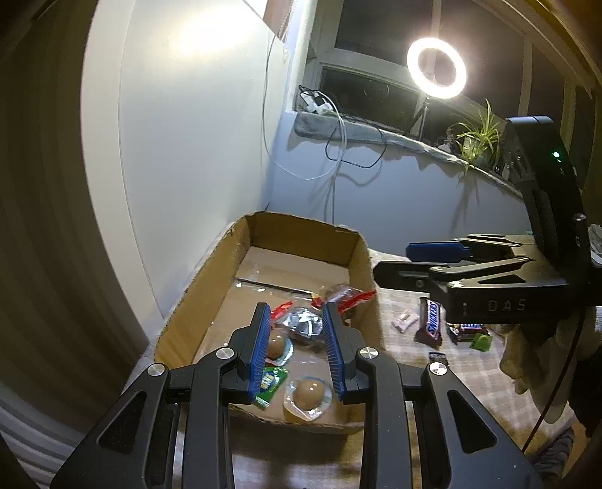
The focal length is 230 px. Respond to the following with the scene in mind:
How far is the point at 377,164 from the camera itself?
0.681 metres

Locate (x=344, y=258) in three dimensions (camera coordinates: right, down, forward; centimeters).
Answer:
(7.1, 1.3, 34.1)

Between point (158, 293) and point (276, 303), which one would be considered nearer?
point (158, 293)

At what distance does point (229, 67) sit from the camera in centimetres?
23.9

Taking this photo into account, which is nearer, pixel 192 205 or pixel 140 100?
pixel 140 100

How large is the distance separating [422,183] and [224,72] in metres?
0.696

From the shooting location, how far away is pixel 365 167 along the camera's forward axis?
2.271ft

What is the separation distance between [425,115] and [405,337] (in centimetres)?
84.3

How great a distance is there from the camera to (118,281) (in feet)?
0.473

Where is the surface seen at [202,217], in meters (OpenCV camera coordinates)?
(-0.135, -0.046, 0.310)

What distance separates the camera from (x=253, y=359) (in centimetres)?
7.8

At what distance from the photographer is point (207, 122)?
9.63 inches

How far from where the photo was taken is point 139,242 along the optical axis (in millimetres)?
177

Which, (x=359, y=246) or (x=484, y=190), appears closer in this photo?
(x=359, y=246)

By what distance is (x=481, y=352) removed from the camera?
0.233 metres

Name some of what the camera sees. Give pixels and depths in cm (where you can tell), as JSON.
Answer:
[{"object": "checked tablecloth", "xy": [467, 371], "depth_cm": 20.9}, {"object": "clear pack", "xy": [278, 344]}, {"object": "cardboard box", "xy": [210, 286], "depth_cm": 22.4}, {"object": "green sachet", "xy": [269, 380], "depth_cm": 17.9}, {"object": "lit ring light", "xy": [436, 69]}, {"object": "brown bar", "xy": [429, 322], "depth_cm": 25.4}]

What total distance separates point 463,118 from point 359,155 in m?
1.147

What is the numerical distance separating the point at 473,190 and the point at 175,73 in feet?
3.020
